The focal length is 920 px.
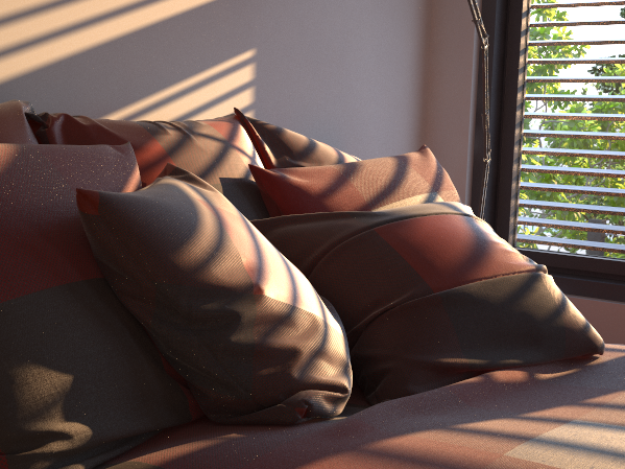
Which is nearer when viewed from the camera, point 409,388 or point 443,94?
point 409,388

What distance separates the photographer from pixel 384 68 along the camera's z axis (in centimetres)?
338

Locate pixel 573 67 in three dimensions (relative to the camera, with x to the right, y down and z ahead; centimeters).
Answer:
(99, -63, 348)

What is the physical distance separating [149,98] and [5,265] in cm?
118

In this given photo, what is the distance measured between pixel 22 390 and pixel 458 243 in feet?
3.25

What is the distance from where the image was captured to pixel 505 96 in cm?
360

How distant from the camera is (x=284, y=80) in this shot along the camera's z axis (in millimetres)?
2912

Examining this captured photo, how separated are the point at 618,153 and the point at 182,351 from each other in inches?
94.7

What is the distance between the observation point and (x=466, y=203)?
3.61 metres

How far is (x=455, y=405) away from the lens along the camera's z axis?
1601 millimetres

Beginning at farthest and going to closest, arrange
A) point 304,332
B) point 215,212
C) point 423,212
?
point 423,212
point 215,212
point 304,332

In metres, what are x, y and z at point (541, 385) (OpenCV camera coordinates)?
(0.45, 0.30, 1.81)

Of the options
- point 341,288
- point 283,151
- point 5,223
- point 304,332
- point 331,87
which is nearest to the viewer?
point 5,223

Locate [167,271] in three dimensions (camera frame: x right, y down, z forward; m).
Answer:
(-0.23, 0.06, 1.45)

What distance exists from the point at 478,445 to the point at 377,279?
1.94ft

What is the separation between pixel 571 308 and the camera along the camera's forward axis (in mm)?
1961

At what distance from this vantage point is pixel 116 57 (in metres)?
2.35

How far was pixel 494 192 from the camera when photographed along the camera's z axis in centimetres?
366

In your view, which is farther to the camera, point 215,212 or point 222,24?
point 222,24

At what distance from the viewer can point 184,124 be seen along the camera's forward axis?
223 centimetres

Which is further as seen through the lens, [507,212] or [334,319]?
[507,212]

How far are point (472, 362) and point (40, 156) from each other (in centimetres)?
88

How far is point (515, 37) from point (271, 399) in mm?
2473
